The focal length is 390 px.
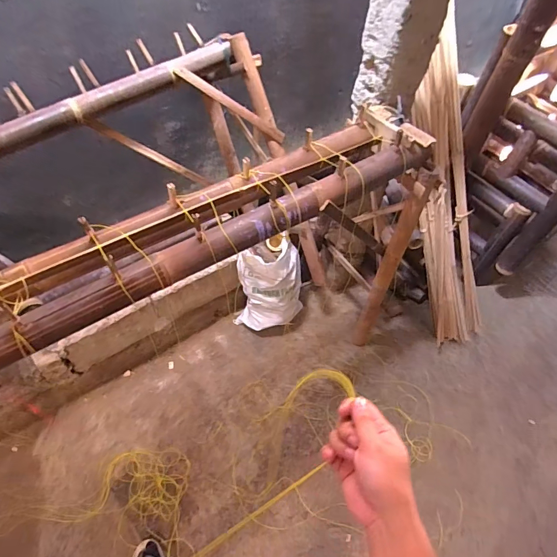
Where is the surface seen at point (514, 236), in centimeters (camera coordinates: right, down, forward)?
(97.6, -16.1, 162.6)

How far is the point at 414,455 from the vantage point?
148.4 cm

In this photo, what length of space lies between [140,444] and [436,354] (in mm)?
1256

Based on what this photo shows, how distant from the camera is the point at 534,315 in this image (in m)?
1.767

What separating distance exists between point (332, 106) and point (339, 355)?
3.841 feet

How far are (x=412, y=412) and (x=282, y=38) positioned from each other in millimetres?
1604

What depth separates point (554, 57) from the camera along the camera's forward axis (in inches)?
67.34

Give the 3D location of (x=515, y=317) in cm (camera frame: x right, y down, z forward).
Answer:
(109.4, 19.0, 176.5)

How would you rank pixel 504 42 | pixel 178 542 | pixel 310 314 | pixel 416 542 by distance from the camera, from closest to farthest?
pixel 416 542 < pixel 178 542 < pixel 504 42 < pixel 310 314

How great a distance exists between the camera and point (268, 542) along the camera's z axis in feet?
3.989

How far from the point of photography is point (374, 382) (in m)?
1.636

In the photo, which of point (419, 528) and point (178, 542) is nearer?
point (419, 528)

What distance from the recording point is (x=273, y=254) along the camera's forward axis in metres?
1.444

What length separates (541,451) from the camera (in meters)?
1.432

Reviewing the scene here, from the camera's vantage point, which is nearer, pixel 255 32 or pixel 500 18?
pixel 255 32

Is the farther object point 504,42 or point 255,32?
point 255,32

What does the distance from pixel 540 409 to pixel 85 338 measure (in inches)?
70.36

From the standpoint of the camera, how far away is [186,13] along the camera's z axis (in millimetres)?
1365

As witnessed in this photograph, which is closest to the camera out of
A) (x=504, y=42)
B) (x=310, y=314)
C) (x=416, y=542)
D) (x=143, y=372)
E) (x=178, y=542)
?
(x=416, y=542)

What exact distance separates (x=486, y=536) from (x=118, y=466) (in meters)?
1.334

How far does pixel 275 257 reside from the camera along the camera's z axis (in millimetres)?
1452

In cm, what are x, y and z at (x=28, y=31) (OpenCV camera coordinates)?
(-71.2, -68.8, 119.0)

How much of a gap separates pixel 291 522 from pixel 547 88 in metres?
2.017
